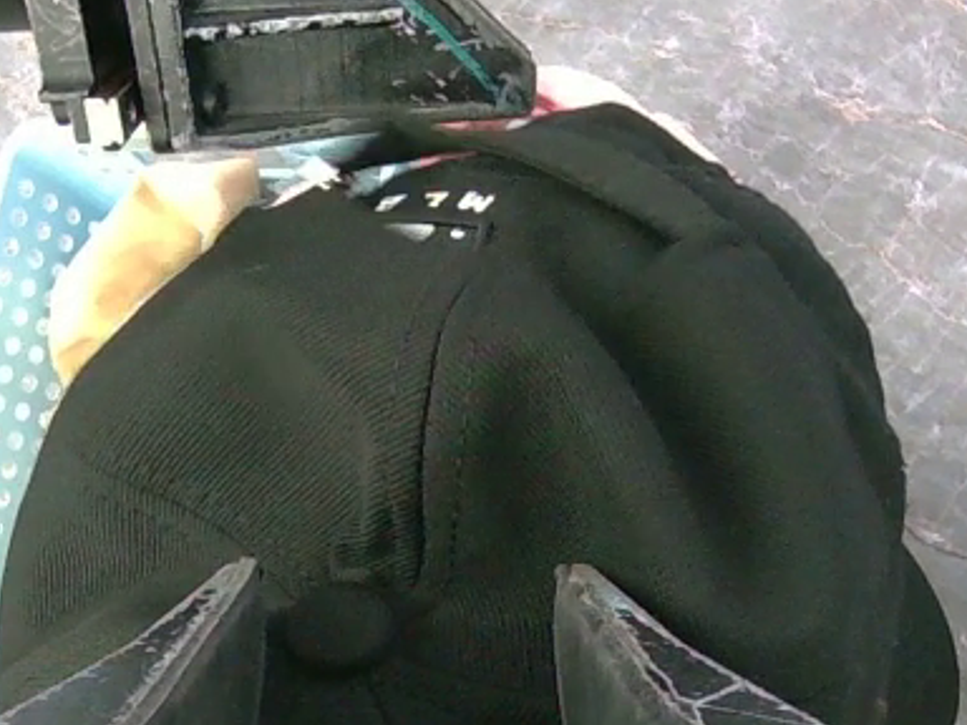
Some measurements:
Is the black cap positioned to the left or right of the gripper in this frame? Right
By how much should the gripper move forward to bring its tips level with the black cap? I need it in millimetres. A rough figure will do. 26mm
